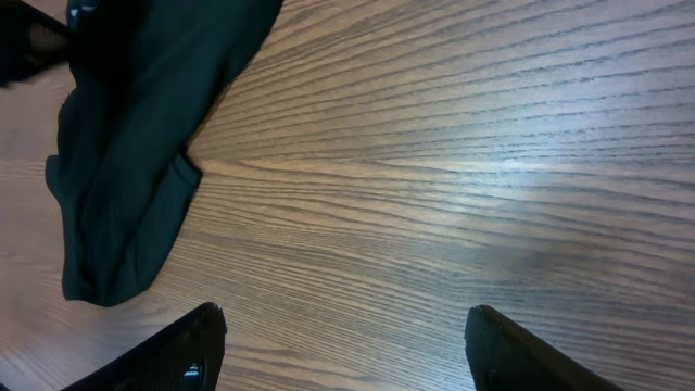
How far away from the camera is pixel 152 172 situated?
37.0cm

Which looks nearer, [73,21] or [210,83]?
[210,83]

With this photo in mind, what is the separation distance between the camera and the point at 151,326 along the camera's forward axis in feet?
1.35

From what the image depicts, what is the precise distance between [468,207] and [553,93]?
8.1cm

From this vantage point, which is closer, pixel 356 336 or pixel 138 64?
pixel 356 336

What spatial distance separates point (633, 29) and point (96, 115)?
48.9cm

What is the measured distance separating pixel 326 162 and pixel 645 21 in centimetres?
20.4

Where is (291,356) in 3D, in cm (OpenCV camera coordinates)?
(-4.6, 14.2, 30.5)

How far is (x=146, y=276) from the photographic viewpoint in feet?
1.31

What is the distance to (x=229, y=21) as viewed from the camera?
306mm

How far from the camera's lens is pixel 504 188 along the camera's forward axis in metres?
0.21

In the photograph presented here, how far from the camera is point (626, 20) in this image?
0.18 m

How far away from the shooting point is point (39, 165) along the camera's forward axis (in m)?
0.54

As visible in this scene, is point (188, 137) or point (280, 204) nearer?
point (280, 204)

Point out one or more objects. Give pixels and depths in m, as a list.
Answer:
- garment (129,163): 0.379 m

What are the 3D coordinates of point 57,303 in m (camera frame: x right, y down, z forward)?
(-0.442, 0.168, 0.535)

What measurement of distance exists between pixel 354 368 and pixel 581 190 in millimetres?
202

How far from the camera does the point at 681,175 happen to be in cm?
17.3
